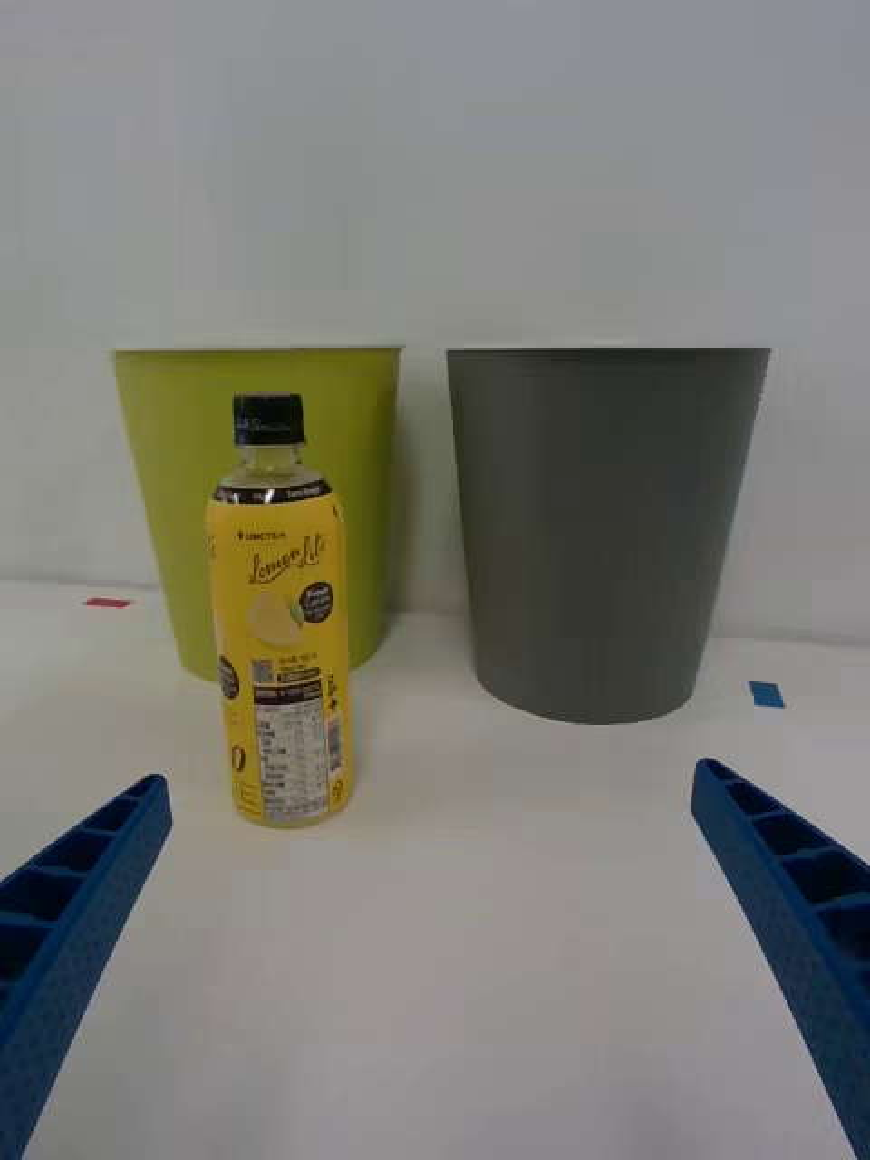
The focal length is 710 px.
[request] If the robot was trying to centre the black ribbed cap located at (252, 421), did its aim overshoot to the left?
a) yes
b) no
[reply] b) no
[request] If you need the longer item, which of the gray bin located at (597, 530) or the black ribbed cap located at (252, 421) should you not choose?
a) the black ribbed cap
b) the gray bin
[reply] a) the black ribbed cap
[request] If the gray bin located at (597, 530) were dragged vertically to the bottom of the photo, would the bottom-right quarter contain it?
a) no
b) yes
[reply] b) yes
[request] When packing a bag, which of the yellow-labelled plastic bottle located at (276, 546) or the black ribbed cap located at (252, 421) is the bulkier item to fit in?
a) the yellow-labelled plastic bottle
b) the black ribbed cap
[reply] a) the yellow-labelled plastic bottle
